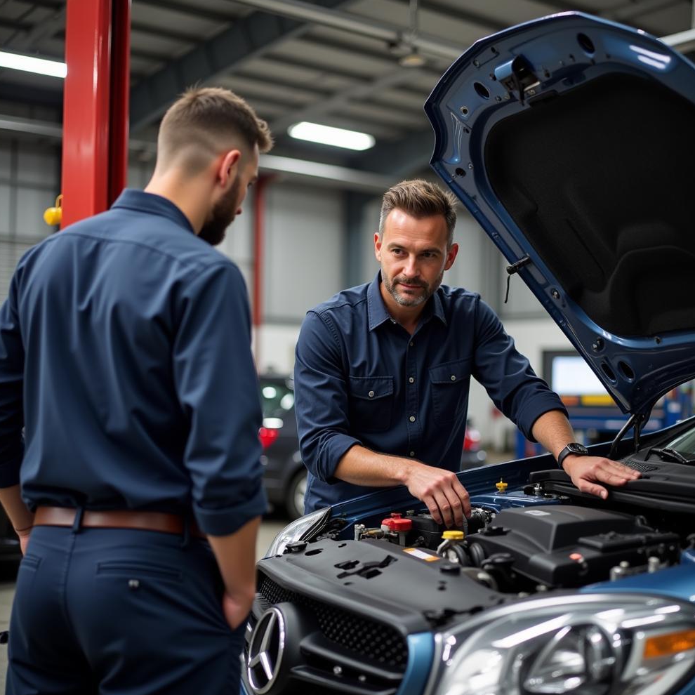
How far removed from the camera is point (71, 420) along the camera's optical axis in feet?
4.64

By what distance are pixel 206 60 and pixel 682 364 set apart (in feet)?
26.6

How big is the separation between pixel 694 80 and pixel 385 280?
45.5 inches

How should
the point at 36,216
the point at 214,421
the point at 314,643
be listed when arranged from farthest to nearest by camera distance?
1. the point at 36,216
2. the point at 314,643
3. the point at 214,421

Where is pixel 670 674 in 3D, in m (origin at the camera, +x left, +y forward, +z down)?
(-0.54, 1.40, 0.55)

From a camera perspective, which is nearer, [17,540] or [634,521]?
[634,521]

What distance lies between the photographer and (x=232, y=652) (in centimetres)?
146

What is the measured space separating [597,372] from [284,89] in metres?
9.12

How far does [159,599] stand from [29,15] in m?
8.02

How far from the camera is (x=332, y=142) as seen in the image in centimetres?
1260

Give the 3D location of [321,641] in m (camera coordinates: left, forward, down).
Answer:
(0.05, 1.75, 0.61)

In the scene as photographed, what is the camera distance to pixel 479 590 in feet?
5.34

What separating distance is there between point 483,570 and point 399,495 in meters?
0.66

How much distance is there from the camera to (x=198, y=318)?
1371 mm

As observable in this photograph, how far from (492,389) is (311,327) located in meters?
0.62

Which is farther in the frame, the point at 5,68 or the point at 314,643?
the point at 5,68

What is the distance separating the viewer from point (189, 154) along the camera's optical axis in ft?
4.93

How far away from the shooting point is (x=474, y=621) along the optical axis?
1474 mm

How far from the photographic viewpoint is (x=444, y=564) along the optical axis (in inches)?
69.4

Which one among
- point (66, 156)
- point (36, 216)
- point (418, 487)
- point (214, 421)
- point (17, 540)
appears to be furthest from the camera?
point (36, 216)

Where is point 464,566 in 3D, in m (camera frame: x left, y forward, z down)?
(-0.26, 1.87, 0.49)

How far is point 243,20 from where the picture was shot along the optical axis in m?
8.70
